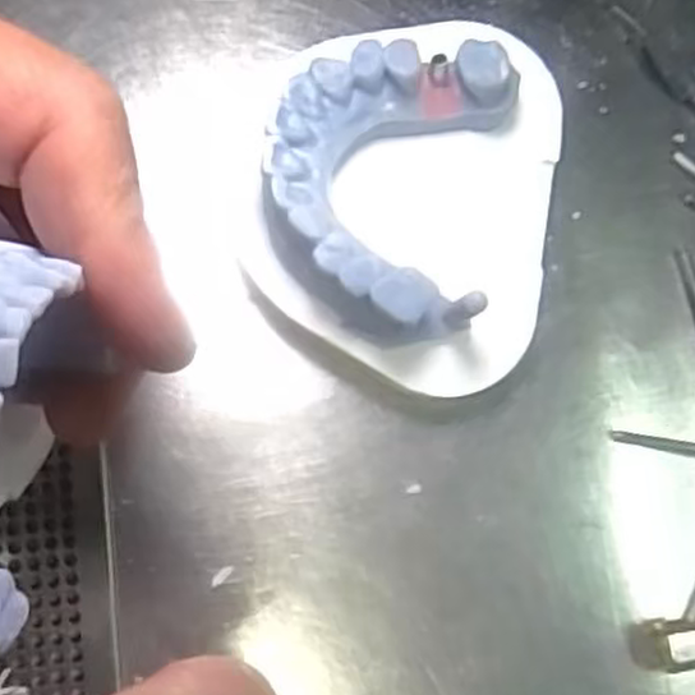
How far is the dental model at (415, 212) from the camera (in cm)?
18.8
